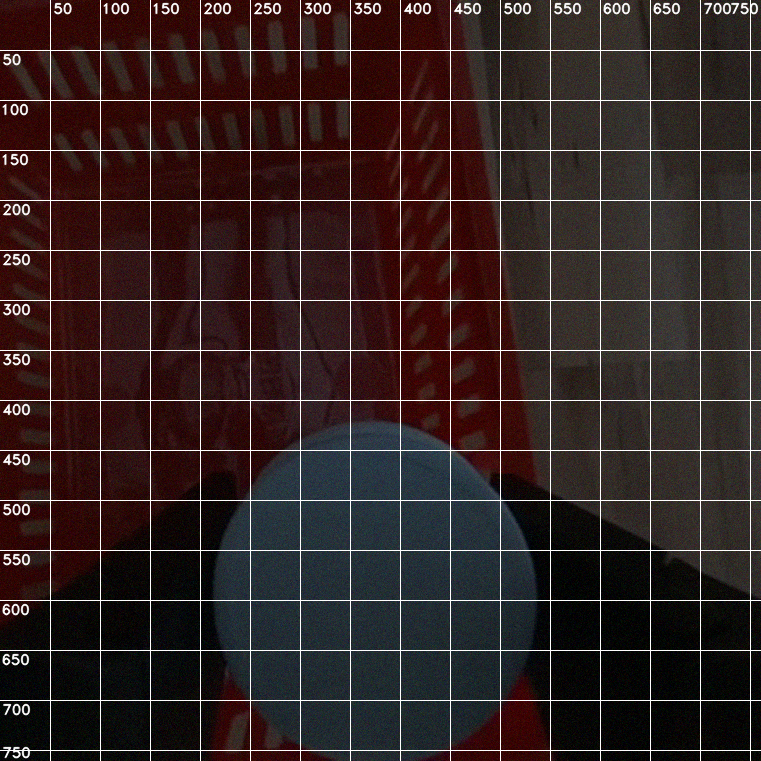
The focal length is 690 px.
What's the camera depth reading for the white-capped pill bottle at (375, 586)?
The camera is 3.0 inches from the white-capped pill bottle at (375, 586).
